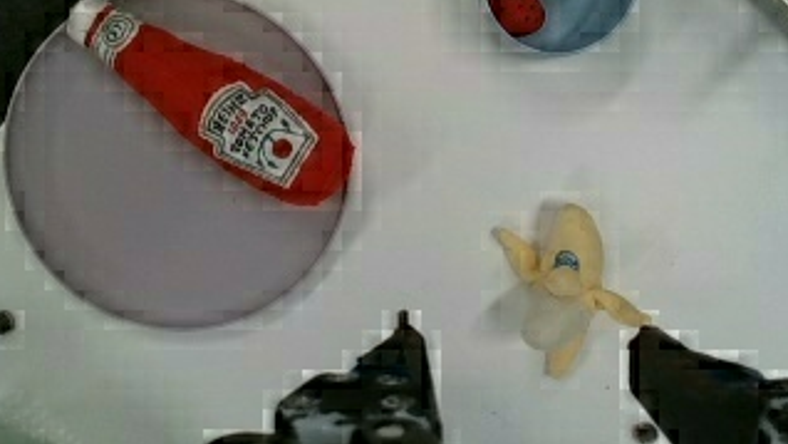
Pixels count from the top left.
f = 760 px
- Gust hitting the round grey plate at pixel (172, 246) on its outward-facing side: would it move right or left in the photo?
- right
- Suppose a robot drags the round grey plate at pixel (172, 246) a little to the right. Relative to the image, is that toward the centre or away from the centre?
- toward the centre
